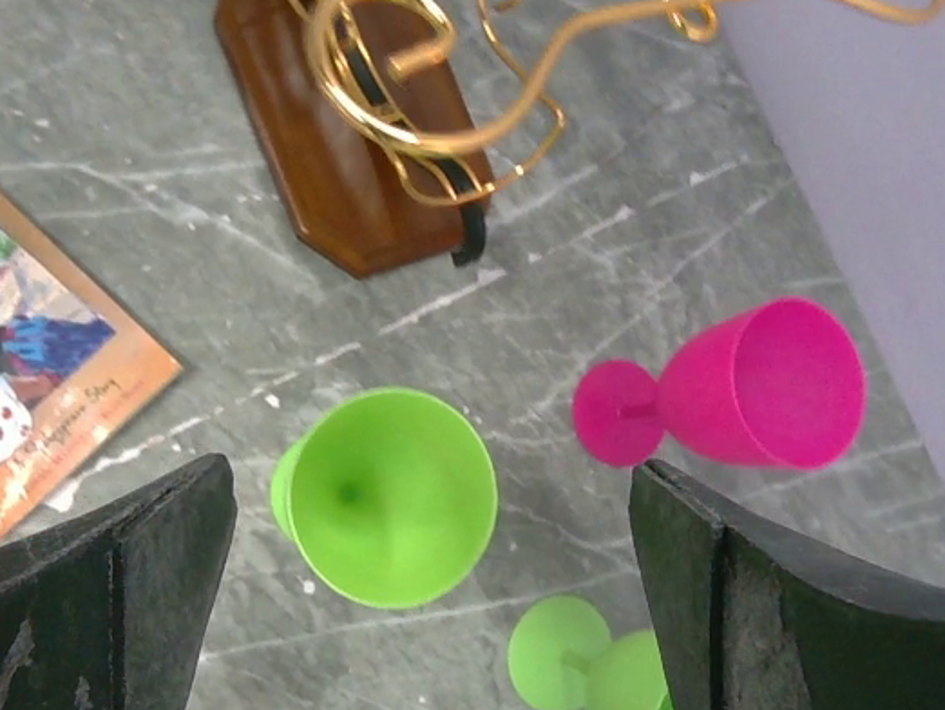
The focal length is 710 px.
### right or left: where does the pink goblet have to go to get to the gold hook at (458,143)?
left

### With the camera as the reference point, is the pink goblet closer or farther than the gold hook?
farther

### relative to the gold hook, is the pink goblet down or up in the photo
down

